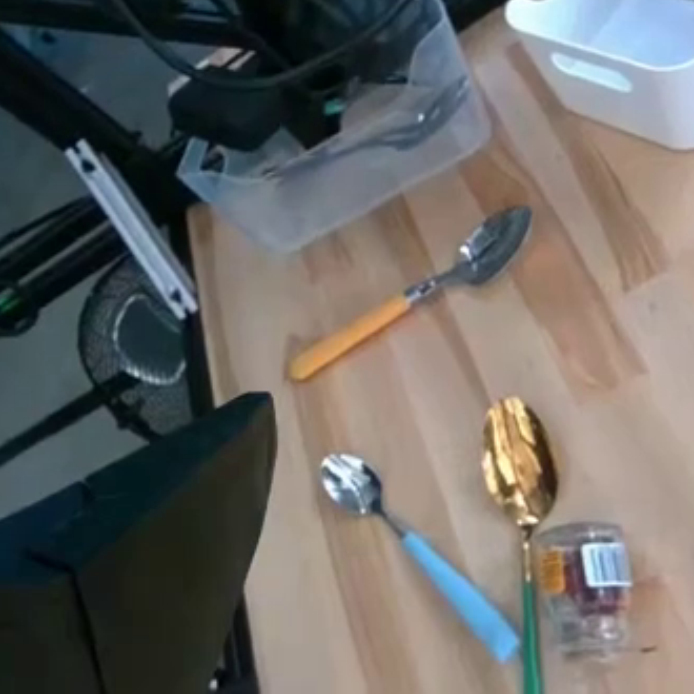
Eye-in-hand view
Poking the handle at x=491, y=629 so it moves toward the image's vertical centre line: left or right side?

right

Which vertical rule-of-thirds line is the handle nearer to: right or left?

right

